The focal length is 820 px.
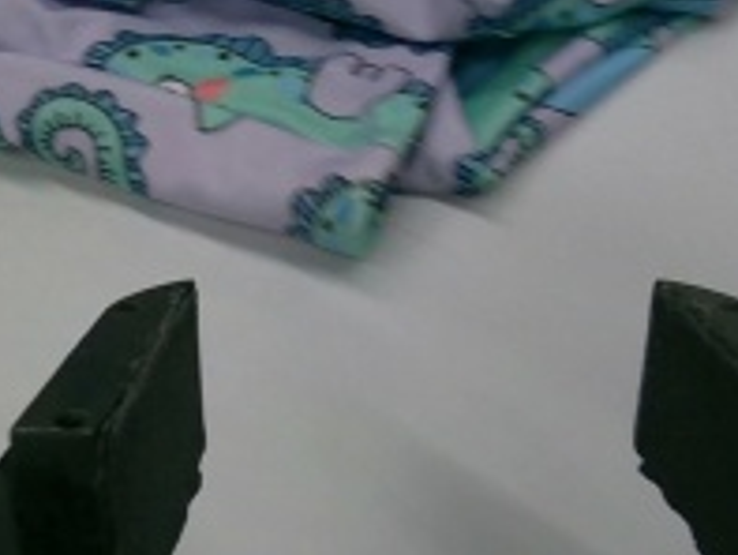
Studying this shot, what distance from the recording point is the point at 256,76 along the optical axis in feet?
0.63

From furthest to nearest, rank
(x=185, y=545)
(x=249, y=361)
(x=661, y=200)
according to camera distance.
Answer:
1. (x=661, y=200)
2. (x=249, y=361)
3. (x=185, y=545)

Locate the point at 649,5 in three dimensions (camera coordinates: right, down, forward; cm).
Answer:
(7.3, -7.1, 21.4)

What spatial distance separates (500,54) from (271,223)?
77 millimetres

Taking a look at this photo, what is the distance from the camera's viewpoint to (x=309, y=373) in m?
0.16

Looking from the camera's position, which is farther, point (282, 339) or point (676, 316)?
point (282, 339)

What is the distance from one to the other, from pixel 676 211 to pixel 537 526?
80 mm

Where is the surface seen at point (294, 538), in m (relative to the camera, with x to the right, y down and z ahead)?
(-0.013, 0.045, 0.139)

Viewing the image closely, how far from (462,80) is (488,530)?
0.361 ft

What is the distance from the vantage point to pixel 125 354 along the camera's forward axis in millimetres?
80

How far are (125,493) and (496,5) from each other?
15.8 cm

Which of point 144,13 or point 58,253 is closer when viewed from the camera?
point 58,253

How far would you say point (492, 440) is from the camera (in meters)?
0.15

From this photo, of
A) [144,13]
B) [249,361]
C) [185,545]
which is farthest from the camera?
[144,13]

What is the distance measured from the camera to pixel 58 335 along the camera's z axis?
164 millimetres

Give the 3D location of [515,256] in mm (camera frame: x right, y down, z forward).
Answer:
(31, -4, 172)

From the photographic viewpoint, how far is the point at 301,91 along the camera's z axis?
0.19 meters

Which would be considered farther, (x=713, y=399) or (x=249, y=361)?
(x=249, y=361)

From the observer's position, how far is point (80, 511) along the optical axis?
67mm

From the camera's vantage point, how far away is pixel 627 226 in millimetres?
178

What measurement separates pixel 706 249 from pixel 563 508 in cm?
6.8

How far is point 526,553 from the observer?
5.40 inches

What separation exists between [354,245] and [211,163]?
3.8cm
